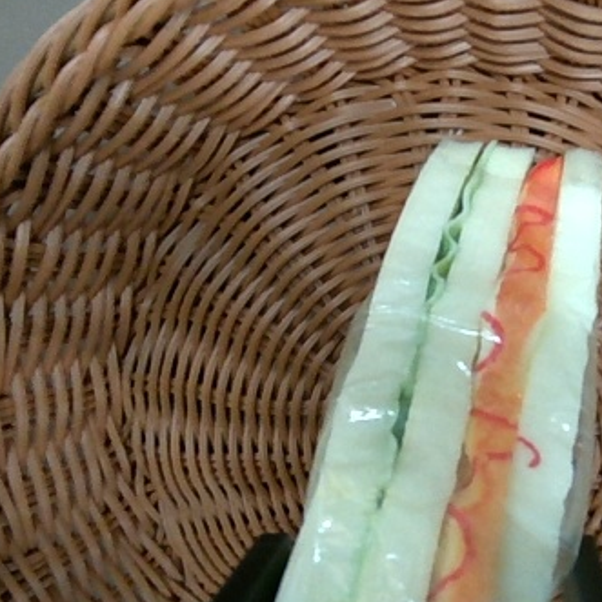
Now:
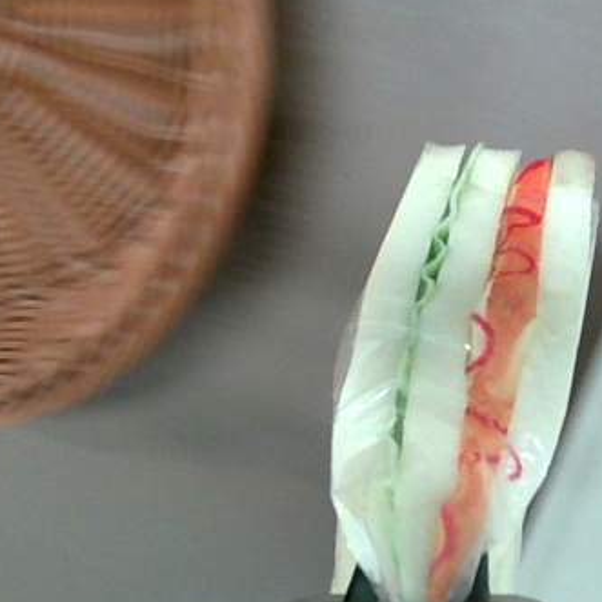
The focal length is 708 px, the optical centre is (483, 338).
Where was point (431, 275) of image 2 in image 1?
moved
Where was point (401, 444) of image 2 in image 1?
moved
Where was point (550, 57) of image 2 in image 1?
out of view
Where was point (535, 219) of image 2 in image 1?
moved
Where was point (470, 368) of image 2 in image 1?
moved
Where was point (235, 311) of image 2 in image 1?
out of view
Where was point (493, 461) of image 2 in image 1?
moved
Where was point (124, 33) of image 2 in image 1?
out of view
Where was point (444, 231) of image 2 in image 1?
moved
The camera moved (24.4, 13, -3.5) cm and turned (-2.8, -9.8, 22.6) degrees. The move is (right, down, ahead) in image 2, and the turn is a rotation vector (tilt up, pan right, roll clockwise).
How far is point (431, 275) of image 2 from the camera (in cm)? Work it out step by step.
Same point in image 1: it moved, so can't triangulate
Depth ≈ 15.9 cm
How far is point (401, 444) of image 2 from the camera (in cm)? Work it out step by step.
Same point in image 1: it moved, so can't triangulate
Depth ≈ 13.8 cm
